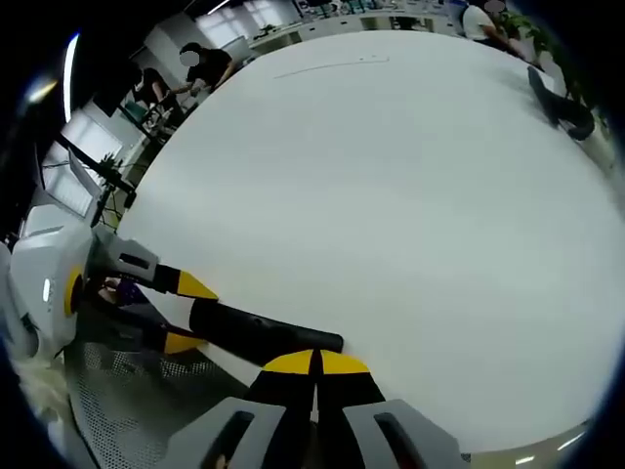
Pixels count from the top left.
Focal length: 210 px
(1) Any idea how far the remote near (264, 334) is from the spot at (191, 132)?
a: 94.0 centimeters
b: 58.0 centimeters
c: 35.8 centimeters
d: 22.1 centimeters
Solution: b
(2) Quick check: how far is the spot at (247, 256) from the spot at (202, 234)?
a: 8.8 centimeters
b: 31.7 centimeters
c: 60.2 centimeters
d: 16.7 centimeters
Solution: a
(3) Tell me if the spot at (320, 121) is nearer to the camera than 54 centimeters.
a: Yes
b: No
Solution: a
